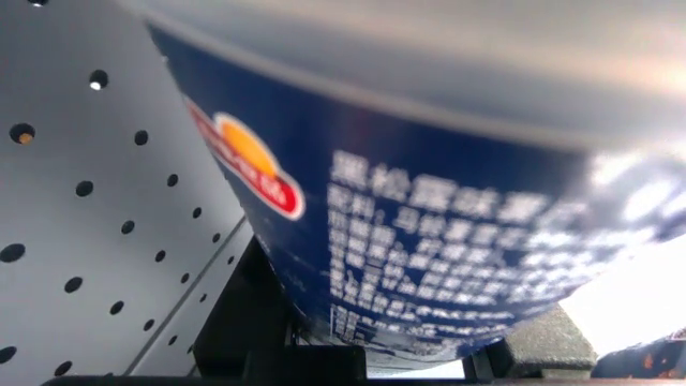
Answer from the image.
the surface at 20,327 camera depth:
99 mm
depth offset the surface at 150,189 relative to the surface at 73,208:
21 mm
the surface at 160,151 range from camera:
117 mm
farther of the surface at 89,297 and the surface at 152,360:
The surface at 152,360
the surface at 79,21 camera range:
83 mm
